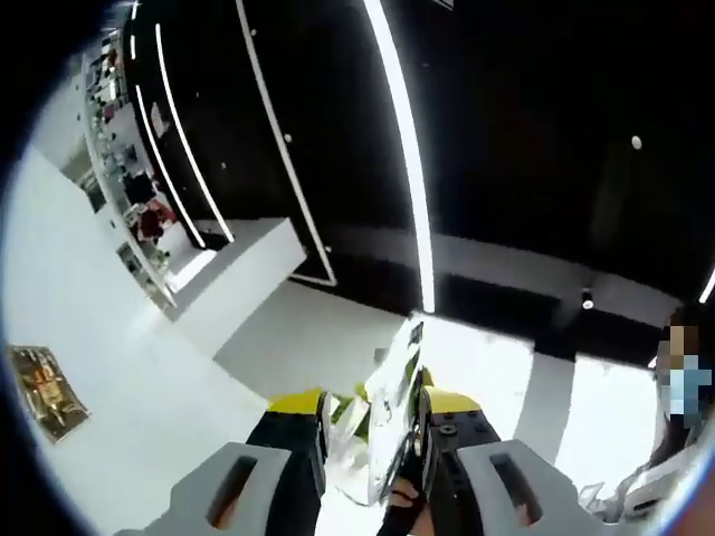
Q1. Please report the distance between the lens and the spot at pixel (456, 142).
A1. ~5.1 ft

Q2. Which one is less deep in the scene, the spot at pixel (484, 297) or the spot at pixel (342, 140)?
A2. the spot at pixel (342, 140)

Q3. Work out whether the spot at pixel (506, 166) or the spot at pixel (344, 239) is the more distant one.
A3. the spot at pixel (344, 239)

Q4. In this picture, how far from the camera is the spot at pixel (457, 268)?
A4. ~7.8 ft

Q5. Say the depth of the spot at pixel (316, 284).
A5. ~12.2 ft

